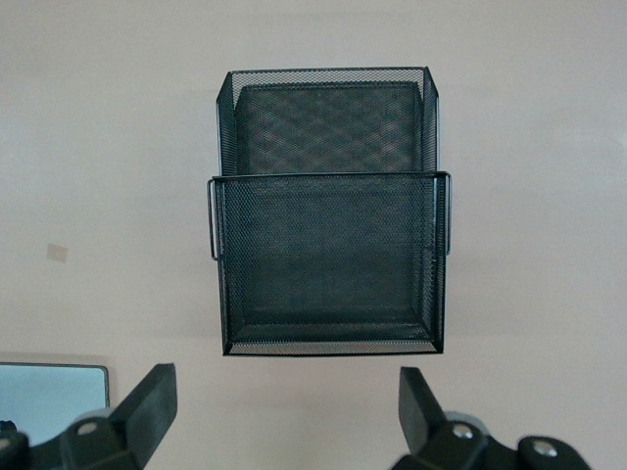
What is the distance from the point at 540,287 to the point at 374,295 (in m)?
0.247

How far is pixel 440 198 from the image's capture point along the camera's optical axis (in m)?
0.412

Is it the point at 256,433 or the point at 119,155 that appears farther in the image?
the point at 256,433

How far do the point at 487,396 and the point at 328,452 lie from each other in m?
0.263

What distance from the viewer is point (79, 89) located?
1.774 feet

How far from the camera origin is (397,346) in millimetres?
432

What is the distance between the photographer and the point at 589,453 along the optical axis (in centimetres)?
58.7

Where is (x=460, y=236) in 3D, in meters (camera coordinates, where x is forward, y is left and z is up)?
(0.554, -0.212, 0.000)

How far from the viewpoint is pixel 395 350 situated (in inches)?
16.74

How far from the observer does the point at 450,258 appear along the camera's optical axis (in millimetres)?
557

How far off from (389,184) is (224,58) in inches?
11.58

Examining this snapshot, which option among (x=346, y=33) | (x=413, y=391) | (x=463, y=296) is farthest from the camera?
(x=463, y=296)

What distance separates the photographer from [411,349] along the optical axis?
1.398 ft

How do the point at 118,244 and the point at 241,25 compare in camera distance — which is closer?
the point at 241,25

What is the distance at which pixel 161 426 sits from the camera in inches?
5.34

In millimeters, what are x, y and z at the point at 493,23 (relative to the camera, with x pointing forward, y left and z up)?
(521, -246, 296)

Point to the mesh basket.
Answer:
(328, 211)

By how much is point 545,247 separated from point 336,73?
394 mm
